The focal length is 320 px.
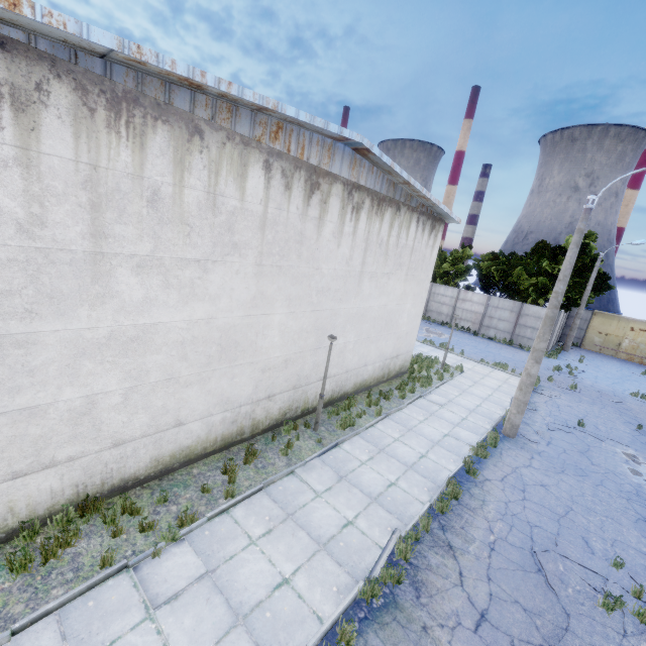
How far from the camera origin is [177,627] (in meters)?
5.02

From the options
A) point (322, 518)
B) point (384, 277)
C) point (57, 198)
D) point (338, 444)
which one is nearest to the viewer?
point (57, 198)

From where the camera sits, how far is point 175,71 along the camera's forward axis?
16.9 feet

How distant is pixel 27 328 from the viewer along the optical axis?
5.18 meters

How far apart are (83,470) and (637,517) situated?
14.4m

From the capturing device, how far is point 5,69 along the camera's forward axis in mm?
4254

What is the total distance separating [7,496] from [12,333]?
2.98 metres

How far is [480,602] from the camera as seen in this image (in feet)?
20.4

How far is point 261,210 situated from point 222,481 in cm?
674

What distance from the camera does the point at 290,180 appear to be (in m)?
8.13

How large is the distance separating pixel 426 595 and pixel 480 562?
1.71 meters

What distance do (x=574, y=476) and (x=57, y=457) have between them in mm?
14379

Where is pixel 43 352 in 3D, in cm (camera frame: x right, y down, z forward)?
(-469, 50, 543)

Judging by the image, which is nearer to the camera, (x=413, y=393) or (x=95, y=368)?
(x=95, y=368)

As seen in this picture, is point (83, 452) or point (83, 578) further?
point (83, 452)

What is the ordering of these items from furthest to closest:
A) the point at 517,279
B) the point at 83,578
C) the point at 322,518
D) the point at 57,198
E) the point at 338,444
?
1. the point at 517,279
2. the point at 338,444
3. the point at 322,518
4. the point at 83,578
5. the point at 57,198

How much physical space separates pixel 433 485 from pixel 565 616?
350cm

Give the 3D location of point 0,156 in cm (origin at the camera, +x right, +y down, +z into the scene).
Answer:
(-444, -229, 445)

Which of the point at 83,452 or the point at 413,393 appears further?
the point at 413,393

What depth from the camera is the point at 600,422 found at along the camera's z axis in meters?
15.4

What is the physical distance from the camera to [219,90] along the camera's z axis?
5.77 meters

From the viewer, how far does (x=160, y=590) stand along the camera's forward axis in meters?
5.45

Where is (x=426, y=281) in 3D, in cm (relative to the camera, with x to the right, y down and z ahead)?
(508, -206, 1587)
